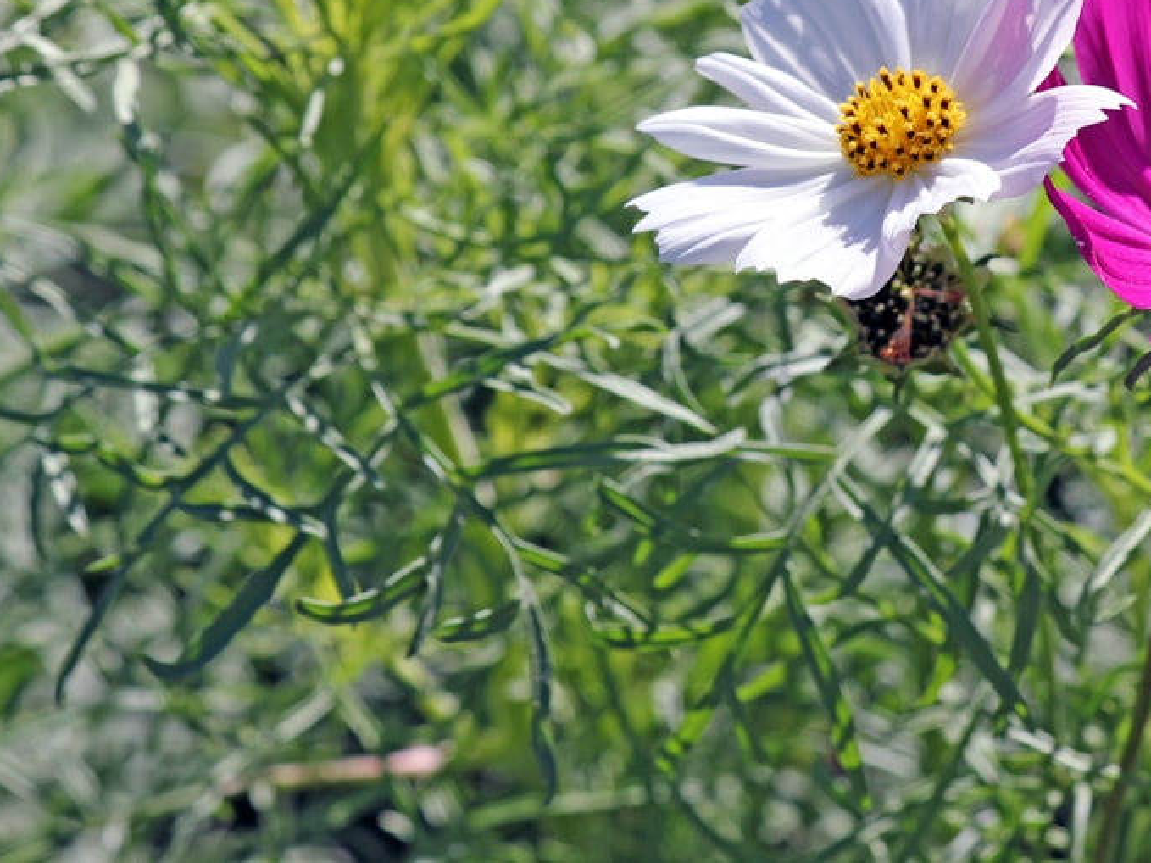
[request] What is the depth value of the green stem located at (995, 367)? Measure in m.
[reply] I'd say 0.350 m.
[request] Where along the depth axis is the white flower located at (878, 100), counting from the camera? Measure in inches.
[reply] I'd say 14.0 in.
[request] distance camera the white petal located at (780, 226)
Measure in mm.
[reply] Somewhere near 343 mm.
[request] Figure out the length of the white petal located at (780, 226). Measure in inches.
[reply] 1.4 in end to end.
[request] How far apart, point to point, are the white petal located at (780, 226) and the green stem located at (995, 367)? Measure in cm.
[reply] About 3.4 cm apart.
